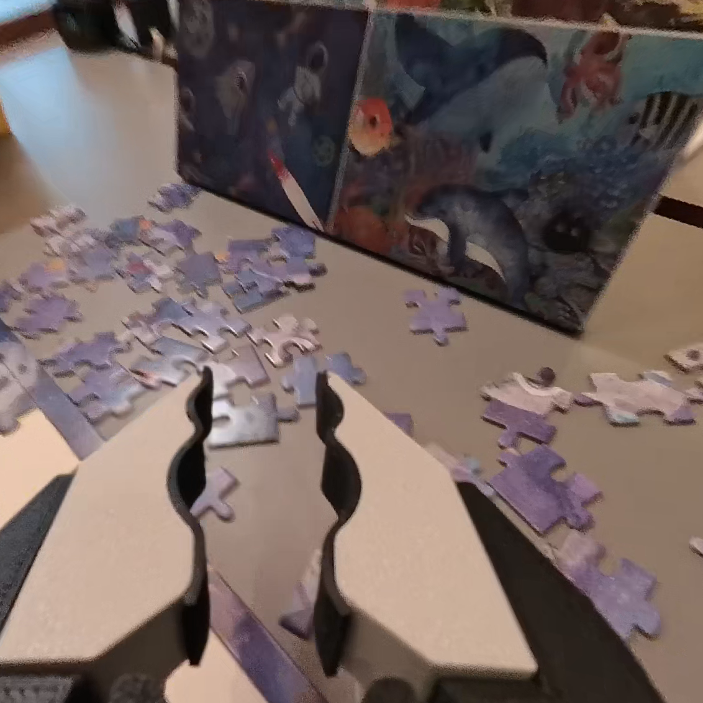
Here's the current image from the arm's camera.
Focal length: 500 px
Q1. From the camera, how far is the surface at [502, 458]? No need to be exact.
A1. 21 centimetres

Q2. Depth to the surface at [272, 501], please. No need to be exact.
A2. 19 centimetres

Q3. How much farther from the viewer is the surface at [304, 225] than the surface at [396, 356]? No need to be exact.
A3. 8 centimetres

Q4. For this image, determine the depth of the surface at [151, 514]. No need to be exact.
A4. 8 centimetres

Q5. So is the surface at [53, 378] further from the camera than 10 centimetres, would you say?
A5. Yes

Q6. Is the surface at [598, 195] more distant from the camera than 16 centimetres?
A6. Yes

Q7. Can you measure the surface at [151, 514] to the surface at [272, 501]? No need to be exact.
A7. 12 centimetres

